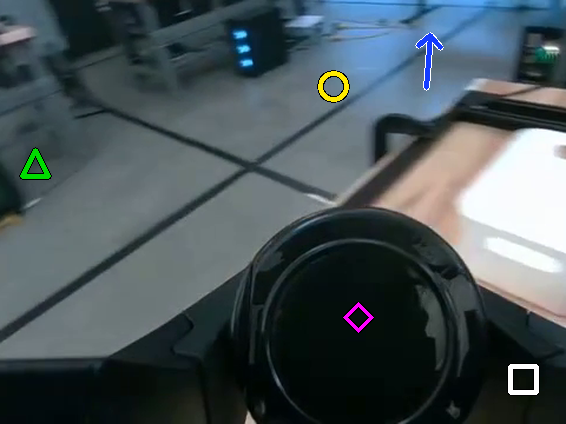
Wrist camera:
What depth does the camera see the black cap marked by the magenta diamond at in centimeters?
6.5 centimeters.
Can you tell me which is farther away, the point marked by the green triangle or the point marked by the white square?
The point marked by the green triangle.
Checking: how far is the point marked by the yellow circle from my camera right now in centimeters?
305.5 centimeters.
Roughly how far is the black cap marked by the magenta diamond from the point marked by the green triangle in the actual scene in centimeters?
330.1 centimeters.
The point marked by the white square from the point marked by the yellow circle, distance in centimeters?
319.1 centimeters.
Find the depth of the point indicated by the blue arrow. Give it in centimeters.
362.5 centimeters.
